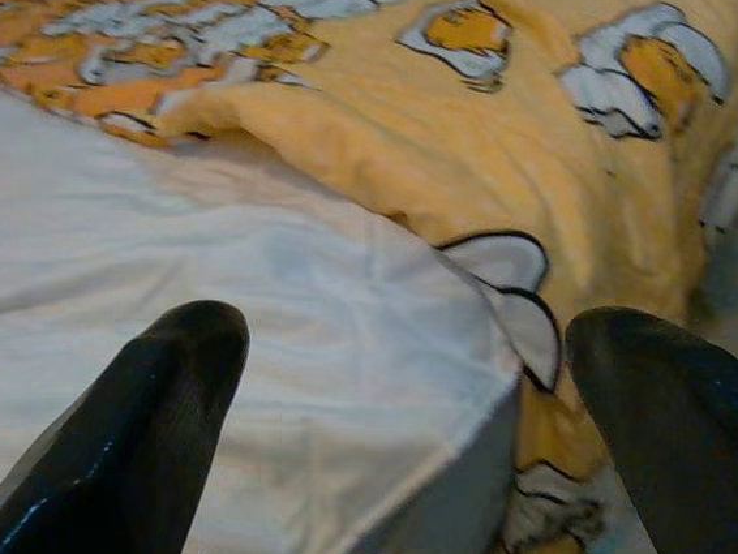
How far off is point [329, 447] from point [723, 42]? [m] 0.718 meters
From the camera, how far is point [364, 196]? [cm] 39.7 centimeters
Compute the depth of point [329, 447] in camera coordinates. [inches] 11.0 inches
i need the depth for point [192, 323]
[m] 0.086 meters
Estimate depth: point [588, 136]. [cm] 46.7 centimeters
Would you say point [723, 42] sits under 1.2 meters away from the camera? yes
